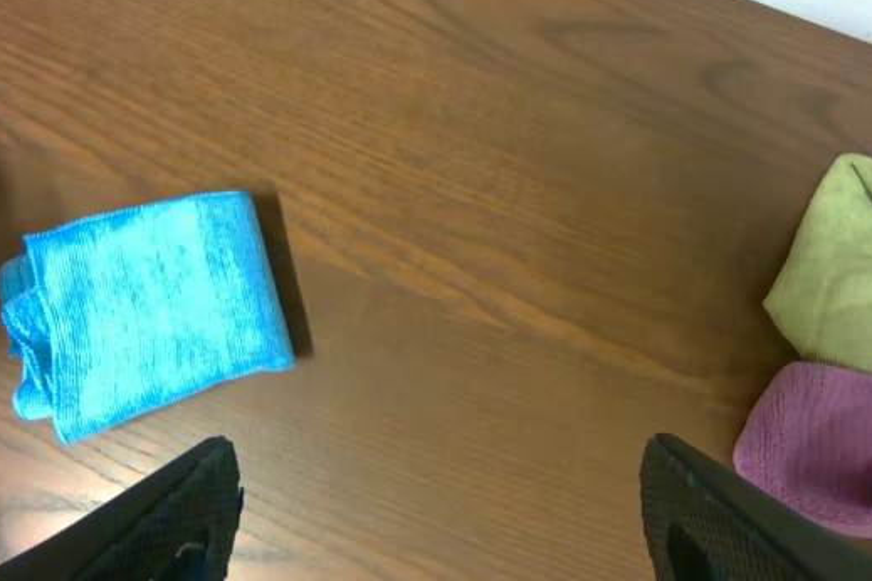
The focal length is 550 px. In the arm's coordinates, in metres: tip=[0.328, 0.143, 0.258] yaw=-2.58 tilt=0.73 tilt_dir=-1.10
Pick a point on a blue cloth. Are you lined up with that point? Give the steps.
Blue cloth: pixel (143, 318)
Spot straight below the gripper: (398, 450)
Error right in the image ≈ -0.154 m
Error up in the image ≈ 0.073 m
Image right, in the arm's axes = (cos(yaw), sin(yaw)) = (cos(-2.58), sin(-2.58)) = (-0.846, -0.533)
Image up, in the arm's axes = (-sin(yaw), cos(yaw)) = (0.533, -0.846)
Move = error right × image right + error up × image up = -0.154 × (-0.846, -0.533) + 0.073 × (0.533, -0.846) = (0.169, 0.020) m
Goal = tip + move = (0.328, 0.143) + (0.169, 0.020) = (0.497, 0.163) m
Distance to move = √(0.169² + 0.020²) = 0.170 m
Lined up (within 0.02 m)? 0.170 ≥ 0.02, so no
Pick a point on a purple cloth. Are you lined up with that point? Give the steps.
Purple cloth: pixel (852, 447)
Spot straight below the gripper: (398, 450)
Error right in the image ≈ 0.294 m
Error up in the image ≈ 0.003 m
Image right, in the arm's axes = (cos(yaw), sin(yaw)) = (cos(-2.58), sin(-2.58)) = (-0.846, -0.533)
Image up, in the arm's axes = (-sin(yaw), cos(yaw)) = (0.533, -0.846)
Move = error right × image right + error up × image up = 0.294 × (-0.846, -0.533) + 0.003 × (0.533, -0.846) = (-0.247, -0.159) m
Goal = tip + move = (0.328, 0.143) + (-0.247, -0.159) = (0.081, -0.016) m
Distance to move = √((-0.247)² + (-0.159)²) = 0.294 m
Lined up (within 0.02 m)? 0.294 ≥ 0.02, so no
